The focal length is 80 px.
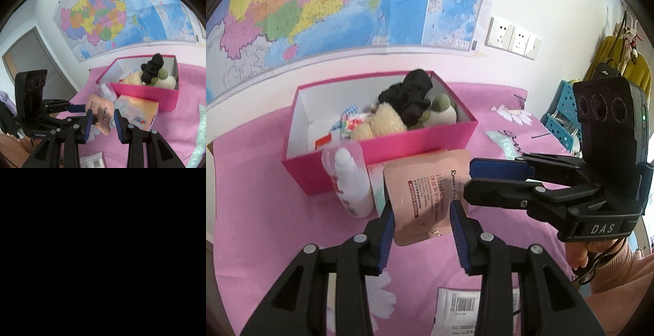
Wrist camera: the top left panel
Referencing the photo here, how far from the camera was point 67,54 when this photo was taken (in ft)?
2.586

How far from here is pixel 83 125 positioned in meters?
0.075

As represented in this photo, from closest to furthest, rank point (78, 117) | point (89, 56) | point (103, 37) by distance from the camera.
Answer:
point (78, 117)
point (103, 37)
point (89, 56)

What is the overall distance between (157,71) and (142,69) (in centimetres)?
5.6

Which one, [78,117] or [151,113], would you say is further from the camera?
[151,113]

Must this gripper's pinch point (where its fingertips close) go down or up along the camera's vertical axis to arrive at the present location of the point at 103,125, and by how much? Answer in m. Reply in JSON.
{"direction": "down", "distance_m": 0.023}

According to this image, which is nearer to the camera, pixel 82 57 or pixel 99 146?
pixel 99 146

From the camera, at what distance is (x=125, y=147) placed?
163 mm

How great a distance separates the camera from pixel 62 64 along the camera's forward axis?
3.844ft

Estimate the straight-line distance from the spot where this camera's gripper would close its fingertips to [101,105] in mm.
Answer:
14

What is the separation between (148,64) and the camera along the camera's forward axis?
0.187 metres

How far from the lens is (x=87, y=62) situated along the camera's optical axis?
0.648m

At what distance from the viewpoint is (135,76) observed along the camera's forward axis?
21.5 cm

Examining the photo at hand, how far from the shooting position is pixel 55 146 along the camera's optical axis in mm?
46

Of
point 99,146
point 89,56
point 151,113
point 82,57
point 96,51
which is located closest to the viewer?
point 151,113

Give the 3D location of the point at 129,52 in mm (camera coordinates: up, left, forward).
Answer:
(187, -125, 339)

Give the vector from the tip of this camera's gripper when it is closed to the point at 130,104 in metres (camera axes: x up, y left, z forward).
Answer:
(0.001, -0.069, 0.068)

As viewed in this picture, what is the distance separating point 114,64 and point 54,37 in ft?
3.030

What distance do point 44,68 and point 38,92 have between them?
4.332ft

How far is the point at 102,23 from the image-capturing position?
290 mm

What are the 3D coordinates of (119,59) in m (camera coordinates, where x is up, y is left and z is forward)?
(0.150, -0.078, 0.359)

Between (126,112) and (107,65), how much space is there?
387 mm

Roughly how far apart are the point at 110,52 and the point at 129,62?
0.138m

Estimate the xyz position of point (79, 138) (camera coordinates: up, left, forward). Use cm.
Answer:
(-4.5, 2.3, 6.1)

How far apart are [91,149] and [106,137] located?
63mm

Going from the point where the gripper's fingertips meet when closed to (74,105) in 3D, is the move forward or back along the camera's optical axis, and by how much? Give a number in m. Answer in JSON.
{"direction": "forward", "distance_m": 0.034}

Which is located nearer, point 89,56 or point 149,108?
point 149,108
